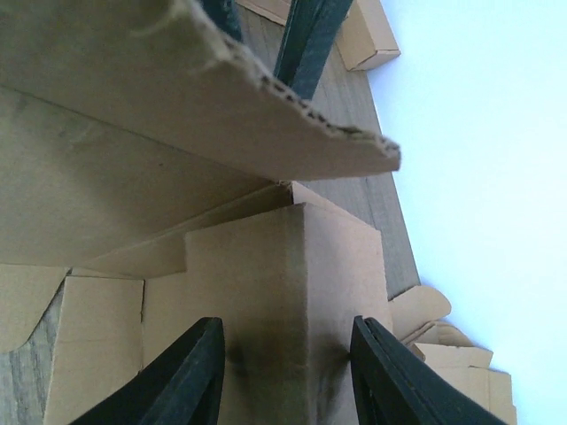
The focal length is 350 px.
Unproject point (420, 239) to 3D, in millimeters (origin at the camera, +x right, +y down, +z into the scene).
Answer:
(224, 44, 556)

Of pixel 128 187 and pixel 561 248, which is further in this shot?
pixel 561 248

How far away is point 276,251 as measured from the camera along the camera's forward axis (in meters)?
0.10

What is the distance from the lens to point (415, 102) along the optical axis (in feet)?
1.78

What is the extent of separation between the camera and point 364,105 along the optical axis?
53.8cm

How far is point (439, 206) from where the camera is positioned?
0.53 m

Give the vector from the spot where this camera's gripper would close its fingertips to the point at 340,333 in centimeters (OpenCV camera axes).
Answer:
(1.5, 0.1, 0.5)

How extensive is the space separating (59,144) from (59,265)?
0.16m

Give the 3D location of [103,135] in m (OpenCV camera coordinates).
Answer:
(-0.035, -0.015, 0.067)

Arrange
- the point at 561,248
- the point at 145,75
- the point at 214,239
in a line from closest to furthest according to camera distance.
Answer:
1. the point at 145,75
2. the point at 214,239
3. the point at 561,248

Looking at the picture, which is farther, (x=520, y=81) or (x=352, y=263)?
(x=520, y=81)

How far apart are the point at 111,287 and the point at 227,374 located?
15.5 cm

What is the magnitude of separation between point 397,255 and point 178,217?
0.44 meters

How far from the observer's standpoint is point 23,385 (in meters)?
0.19

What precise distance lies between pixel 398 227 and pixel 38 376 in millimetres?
459

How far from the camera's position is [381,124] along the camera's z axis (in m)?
0.59

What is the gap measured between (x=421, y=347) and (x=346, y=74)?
389 mm

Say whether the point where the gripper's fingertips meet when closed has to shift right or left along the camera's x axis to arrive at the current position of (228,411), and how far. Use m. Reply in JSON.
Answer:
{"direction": "left", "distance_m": 0.017}

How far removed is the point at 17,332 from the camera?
7.44 inches

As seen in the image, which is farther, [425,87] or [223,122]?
[425,87]

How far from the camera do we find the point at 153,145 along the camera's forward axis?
6.9 centimetres

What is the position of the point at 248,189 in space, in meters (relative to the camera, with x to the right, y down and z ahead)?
(-0.009, -0.006, 0.090)

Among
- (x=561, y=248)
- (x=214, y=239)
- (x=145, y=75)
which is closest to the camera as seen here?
(x=145, y=75)

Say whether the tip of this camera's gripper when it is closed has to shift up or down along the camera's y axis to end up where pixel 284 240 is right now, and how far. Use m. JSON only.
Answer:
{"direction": "up", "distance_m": 0.027}

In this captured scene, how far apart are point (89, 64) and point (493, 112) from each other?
54.1 centimetres

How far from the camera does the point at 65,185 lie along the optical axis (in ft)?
0.30

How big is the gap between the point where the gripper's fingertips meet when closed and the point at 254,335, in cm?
1.0
